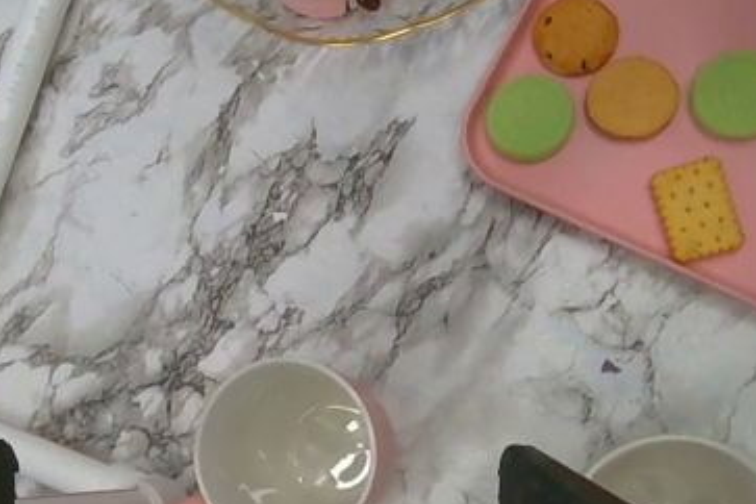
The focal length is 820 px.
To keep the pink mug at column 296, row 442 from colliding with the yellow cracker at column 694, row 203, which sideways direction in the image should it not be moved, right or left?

right

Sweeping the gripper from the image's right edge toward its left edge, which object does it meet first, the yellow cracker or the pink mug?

the yellow cracker

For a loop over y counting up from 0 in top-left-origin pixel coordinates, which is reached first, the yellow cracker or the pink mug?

the yellow cracker

